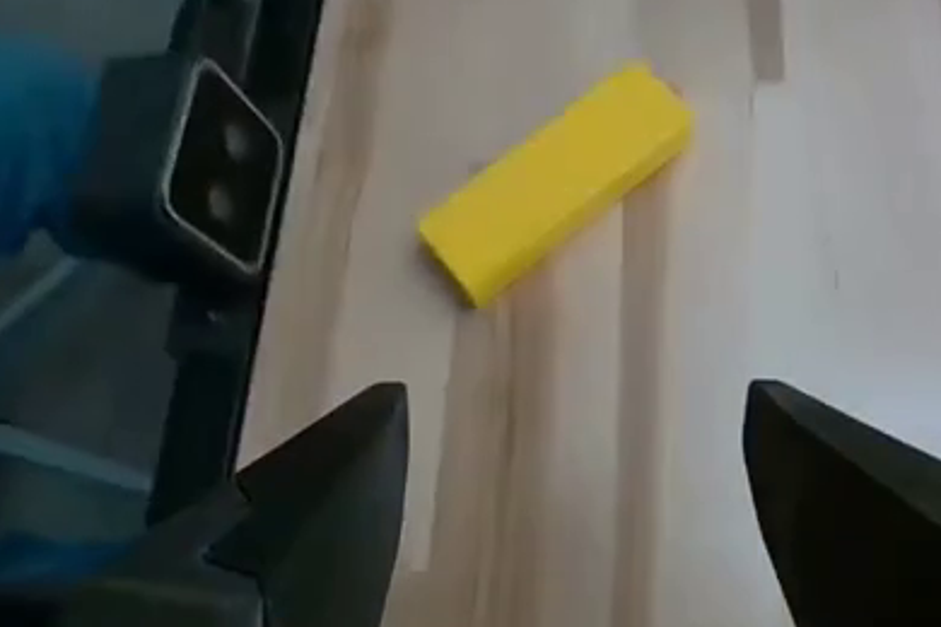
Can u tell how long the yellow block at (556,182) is about 7.7 cm
